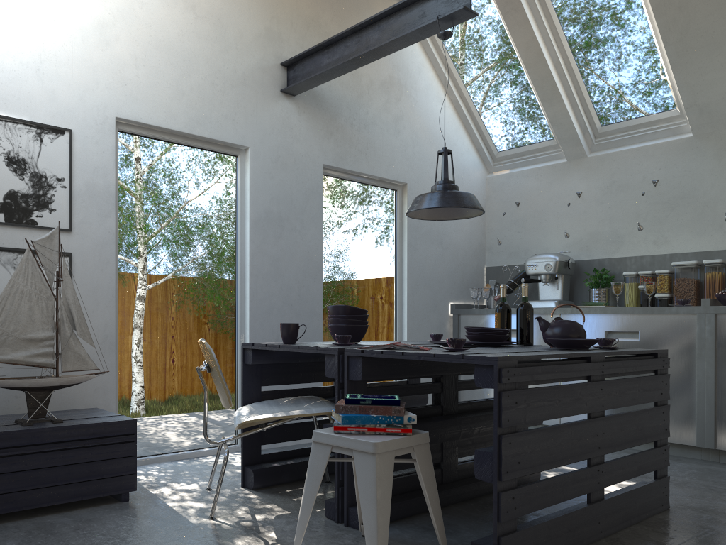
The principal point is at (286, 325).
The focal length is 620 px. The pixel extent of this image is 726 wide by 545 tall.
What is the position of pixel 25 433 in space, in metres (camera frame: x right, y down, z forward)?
(-1.18, 0.48, 2.79)

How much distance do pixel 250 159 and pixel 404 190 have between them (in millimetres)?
1664

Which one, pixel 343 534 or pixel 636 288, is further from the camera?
pixel 636 288

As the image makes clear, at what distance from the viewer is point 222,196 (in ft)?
14.1

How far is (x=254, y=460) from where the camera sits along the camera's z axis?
3.44 meters

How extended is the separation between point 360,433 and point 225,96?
2.82m

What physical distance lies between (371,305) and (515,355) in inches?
118

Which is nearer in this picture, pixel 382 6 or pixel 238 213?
pixel 238 213

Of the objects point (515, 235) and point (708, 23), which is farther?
point (515, 235)

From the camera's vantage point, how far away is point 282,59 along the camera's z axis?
14.8ft

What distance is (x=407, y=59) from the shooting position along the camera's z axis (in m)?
5.37

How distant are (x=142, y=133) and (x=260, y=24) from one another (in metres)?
1.28

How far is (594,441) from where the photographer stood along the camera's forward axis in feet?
8.52

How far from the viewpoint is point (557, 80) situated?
501 centimetres

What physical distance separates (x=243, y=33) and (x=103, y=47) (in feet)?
3.52

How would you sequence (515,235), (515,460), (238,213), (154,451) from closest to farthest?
(515,460) < (154,451) < (238,213) < (515,235)

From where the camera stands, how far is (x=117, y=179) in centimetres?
379

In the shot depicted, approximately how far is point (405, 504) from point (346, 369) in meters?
0.70

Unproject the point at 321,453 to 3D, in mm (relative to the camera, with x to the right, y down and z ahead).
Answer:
(126, 477, 2305)

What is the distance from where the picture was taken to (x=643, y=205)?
498 centimetres

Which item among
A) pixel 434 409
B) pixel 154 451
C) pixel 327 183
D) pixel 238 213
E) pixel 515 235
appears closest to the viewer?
pixel 434 409

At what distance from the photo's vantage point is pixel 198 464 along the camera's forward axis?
393 centimetres

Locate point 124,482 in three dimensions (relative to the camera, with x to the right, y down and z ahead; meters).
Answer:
(-0.82, 0.78, 3.09)
